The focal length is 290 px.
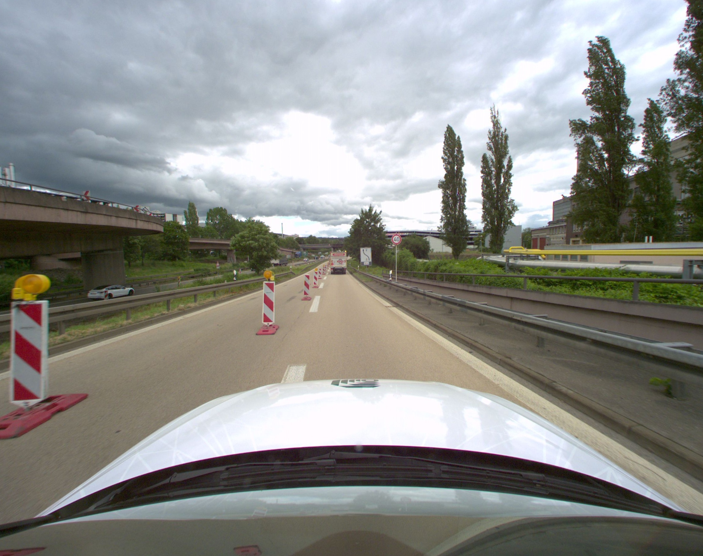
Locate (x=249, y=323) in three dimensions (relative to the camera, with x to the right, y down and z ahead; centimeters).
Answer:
(-302, 131, 861)

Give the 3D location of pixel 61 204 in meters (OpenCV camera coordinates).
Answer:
(-13.60, -3.38, 13.43)

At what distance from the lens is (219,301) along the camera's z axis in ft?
44.7

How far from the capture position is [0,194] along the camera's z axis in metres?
10.7

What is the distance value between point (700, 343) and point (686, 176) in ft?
127

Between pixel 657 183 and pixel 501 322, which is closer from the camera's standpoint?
pixel 501 322

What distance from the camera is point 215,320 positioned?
30.0 feet

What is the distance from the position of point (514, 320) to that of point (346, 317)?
5188 millimetres

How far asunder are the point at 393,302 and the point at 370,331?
613 cm

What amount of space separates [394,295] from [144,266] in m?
70.7

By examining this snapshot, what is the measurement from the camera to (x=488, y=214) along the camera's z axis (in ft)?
203

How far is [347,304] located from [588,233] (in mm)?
44186

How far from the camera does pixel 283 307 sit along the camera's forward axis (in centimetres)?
1203

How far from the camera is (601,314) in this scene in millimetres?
4944

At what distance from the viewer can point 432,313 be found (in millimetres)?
9189

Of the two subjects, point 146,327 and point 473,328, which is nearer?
point 473,328

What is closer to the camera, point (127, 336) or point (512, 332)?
point (512, 332)

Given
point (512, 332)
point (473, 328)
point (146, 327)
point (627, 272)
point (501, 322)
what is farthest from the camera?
point (627, 272)

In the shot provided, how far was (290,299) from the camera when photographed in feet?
49.5

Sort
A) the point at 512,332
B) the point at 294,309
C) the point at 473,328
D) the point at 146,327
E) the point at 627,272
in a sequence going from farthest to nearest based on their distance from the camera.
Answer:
1. the point at 627,272
2. the point at 294,309
3. the point at 146,327
4. the point at 473,328
5. the point at 512,332

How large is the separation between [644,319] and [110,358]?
8741 mm

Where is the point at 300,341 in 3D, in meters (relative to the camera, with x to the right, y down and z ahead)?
(-1.12, 1.36, 6.38)

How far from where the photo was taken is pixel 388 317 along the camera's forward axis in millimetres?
9321
